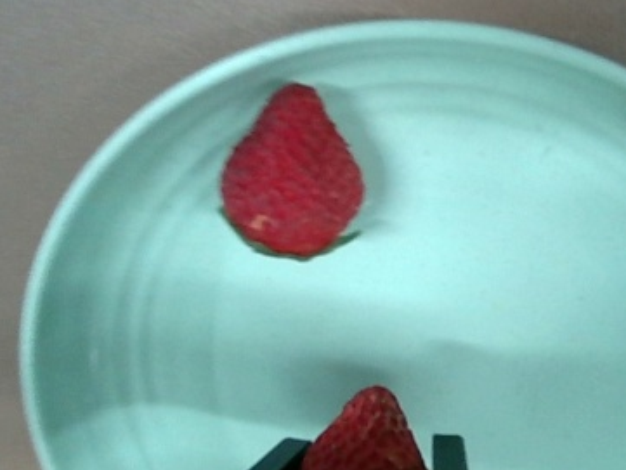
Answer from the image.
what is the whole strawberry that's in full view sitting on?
it's sitting on a mint green plate.

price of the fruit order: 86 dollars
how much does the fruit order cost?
the fruit order costs 86 dollars.

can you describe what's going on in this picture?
a mint green plate sits on a dull brownish surface, with a red strawberry lying on it. at the bottom edge, part of another strawberry shows between two dark gripper tips. the plate runs out of the frame on the right and at the bottom.

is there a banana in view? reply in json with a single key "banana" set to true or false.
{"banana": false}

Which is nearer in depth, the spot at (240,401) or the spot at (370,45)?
spot at (370,45)

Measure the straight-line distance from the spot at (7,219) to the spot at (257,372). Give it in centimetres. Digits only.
8.0

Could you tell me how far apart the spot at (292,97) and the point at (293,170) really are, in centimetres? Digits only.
1.6

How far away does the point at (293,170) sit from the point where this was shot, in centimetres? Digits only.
14.0

